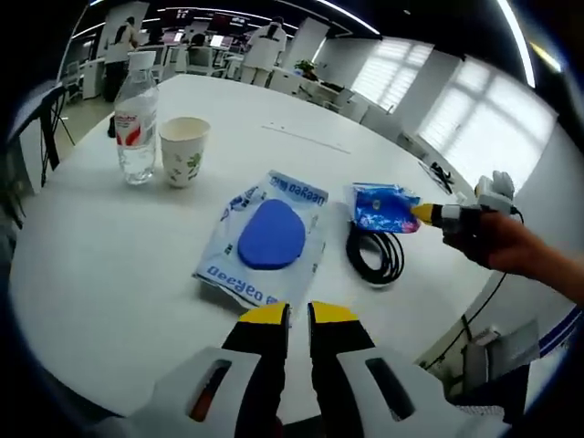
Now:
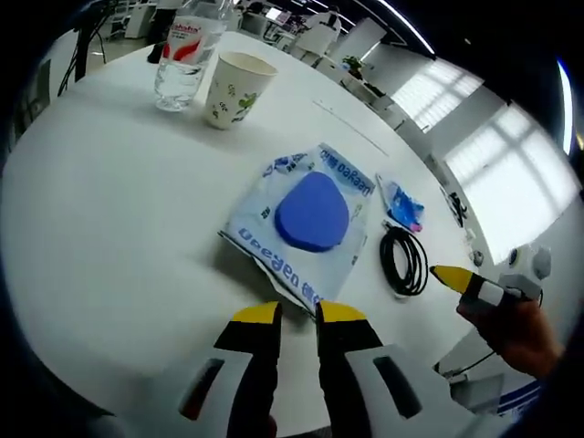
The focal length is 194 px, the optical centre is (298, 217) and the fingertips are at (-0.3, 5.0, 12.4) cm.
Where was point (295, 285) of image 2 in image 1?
[259, 300]
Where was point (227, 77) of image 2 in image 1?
[171, 148]
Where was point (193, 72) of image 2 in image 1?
[145, 150]
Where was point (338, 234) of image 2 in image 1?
[297, 248]
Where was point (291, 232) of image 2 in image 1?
[251, 259]
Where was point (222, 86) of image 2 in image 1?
[169, 156]
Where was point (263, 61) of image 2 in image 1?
[198, 119]
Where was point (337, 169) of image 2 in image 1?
[288, 190]
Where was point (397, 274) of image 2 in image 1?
[369, 267]
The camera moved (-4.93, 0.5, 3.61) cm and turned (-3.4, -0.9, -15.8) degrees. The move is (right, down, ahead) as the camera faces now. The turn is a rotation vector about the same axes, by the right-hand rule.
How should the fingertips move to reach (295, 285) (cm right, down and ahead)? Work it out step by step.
Match in image 1: (259, 300)
Lens distortion: too large to triangulate
Depth ~ 13.2 cm
Right of the camera ~ -0.2 cm
Down from the camera ~ 4.8 cm
From the fingertips = (right, down, depth) - fingertips = (-0.2, 4.8, 13.2) - (-0.3, 5.0, 12.4) = (0.1, -0.2, 0.8) cm
Between the fingers? maybe
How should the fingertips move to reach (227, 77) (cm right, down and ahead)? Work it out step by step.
Match in image 1: (171, 148)
Lens distortion: too large to triangulate
Depth ~ 13.5 cm
Right of the camera ~ -6.6 cm
Down from the camera ~ -13.0 cm
From the fingertips = (right, down, depth) - fingertips = (-6.6, -13.0, 13.5) - (-0.3, 5.0, 12.4) = (-6.3, -18.0, 1.1) cm
Between the fingers? no
